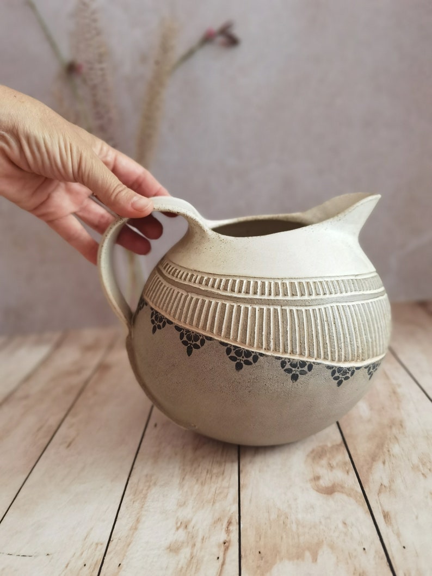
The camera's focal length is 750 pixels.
Query: Which of the dried flower at column 156, row 94 and the pitcher handle is the camera farther from?
Result: The dried flower.
Query: The point at column 224, row 77 is less than 1 m from camera, true? True or false?
Result: True.
Query: Are the camera and the round ceramic pitcher at column 257, row 321 separated by more than 0.84 m? True or false?
Result: False.
